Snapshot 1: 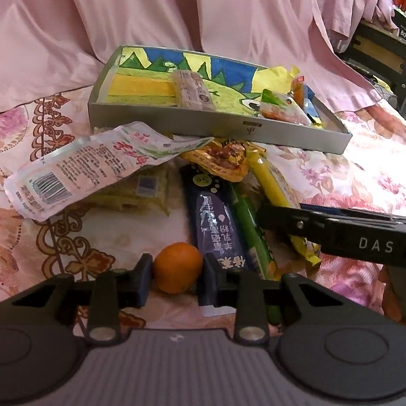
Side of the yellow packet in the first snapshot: right.
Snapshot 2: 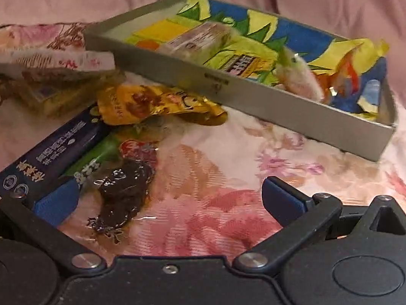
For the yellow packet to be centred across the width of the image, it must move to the right.
